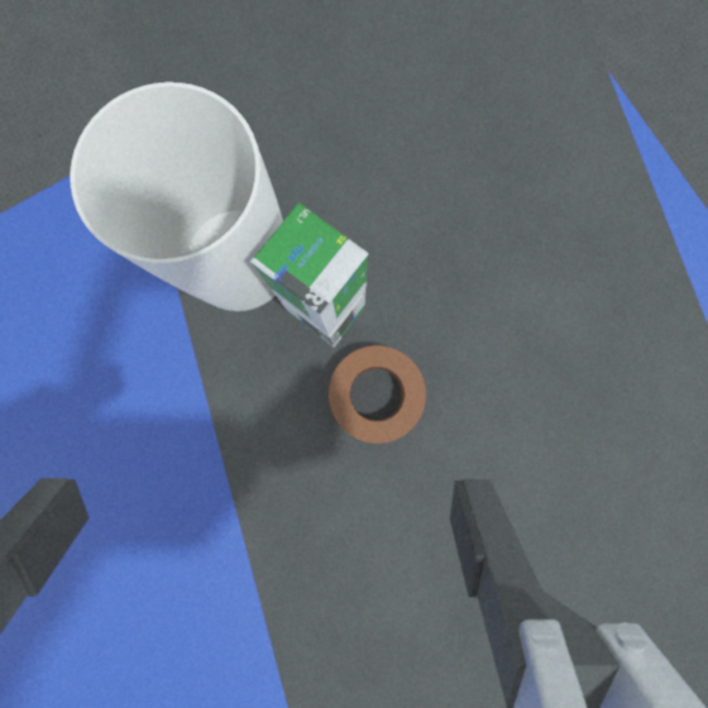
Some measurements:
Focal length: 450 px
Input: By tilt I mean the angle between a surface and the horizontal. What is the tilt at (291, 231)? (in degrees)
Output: 0
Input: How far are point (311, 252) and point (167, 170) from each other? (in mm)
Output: 109
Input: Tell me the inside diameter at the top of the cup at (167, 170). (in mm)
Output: 72
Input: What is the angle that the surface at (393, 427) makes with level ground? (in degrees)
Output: 0
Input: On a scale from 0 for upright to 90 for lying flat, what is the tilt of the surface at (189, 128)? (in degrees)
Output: 1
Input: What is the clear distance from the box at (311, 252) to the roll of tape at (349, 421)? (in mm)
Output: 11
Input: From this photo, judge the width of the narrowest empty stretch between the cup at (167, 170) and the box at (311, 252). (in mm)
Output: 10
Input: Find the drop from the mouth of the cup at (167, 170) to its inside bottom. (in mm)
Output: 108
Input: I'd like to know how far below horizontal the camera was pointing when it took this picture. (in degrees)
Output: 84
